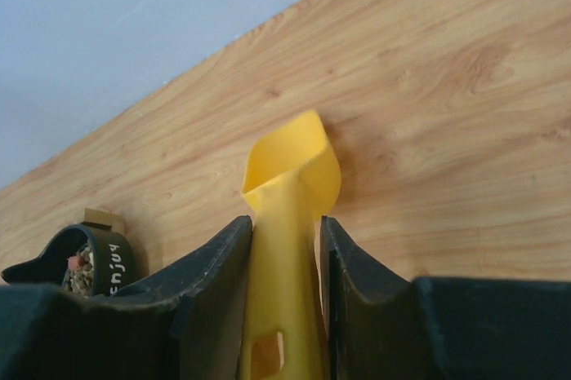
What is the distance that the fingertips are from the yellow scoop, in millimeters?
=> 15 mm
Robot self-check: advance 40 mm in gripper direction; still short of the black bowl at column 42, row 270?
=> yes
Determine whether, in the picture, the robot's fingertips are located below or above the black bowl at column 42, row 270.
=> above
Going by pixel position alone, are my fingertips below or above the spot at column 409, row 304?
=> above
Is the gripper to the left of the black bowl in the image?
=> no
